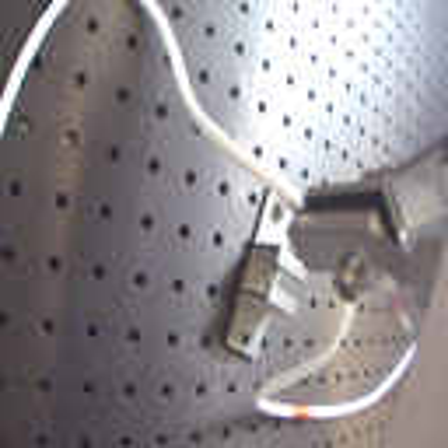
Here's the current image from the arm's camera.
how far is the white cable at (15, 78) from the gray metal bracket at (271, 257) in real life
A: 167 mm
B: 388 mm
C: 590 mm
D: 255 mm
A: 167 mm
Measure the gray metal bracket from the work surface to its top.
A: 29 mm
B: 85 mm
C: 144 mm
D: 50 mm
A: 29 mm
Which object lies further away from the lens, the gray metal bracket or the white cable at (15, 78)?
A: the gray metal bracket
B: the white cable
A: the gray metal bracket
